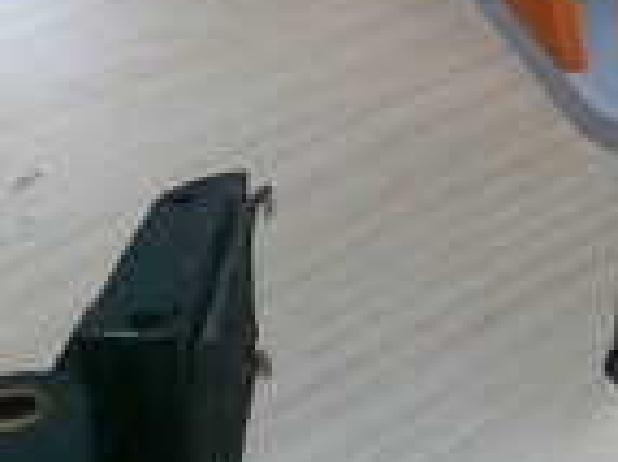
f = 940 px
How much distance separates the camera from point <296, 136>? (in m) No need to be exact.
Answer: Roughly 0.27 metres.
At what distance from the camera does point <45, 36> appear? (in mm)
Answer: Around 299 millimetres.
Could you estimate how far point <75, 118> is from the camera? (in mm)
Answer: I'd estimate 278 millimetres.
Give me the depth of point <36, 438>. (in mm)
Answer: Estimated at 68 millimetres.
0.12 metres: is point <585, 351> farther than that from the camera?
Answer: yes
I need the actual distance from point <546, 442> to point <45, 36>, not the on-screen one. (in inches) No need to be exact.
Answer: It's about 8 inches.
